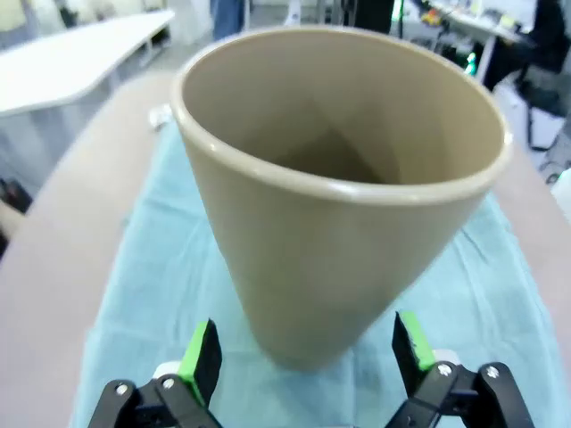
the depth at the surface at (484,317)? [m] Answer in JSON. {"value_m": 0.200}
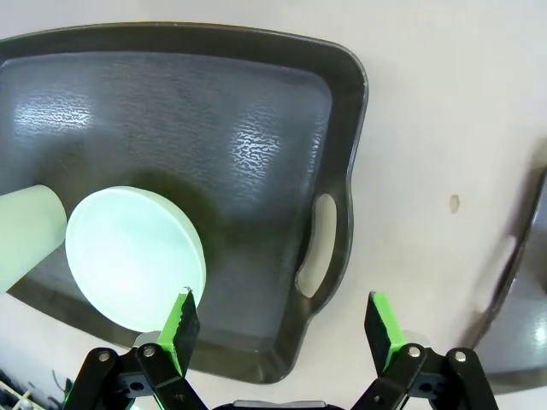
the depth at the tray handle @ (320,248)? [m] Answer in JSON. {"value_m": 0.245}
